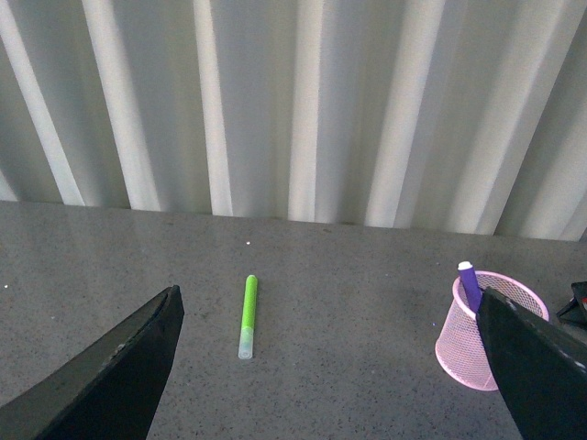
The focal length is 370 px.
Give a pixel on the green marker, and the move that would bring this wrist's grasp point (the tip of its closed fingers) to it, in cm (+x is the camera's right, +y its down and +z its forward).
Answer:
[246,316], offset (-6.8, 9.3, 35.6)

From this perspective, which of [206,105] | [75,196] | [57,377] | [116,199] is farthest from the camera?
[116,199]

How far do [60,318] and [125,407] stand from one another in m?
0.47

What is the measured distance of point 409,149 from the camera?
590 mm

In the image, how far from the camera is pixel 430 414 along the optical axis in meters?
0.37

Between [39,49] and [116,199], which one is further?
[116,199]

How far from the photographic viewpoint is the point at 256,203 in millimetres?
693

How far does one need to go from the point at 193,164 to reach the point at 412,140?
391mm

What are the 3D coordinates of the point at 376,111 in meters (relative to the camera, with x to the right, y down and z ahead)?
(0.134, -0.184, 0.591)

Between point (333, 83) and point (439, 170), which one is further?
point (439, 170)

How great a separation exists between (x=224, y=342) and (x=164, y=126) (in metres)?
0.39

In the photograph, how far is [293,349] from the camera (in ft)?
1.42

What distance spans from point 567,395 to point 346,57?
0.54 meters

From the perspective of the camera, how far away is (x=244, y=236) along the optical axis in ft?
2.07

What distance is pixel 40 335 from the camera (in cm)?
43.4

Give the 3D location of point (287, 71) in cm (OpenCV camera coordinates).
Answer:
(-0.9, -23.9, 56.5)

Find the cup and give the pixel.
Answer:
(477,352)

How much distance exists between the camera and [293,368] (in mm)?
409

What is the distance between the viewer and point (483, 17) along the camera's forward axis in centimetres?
51.0
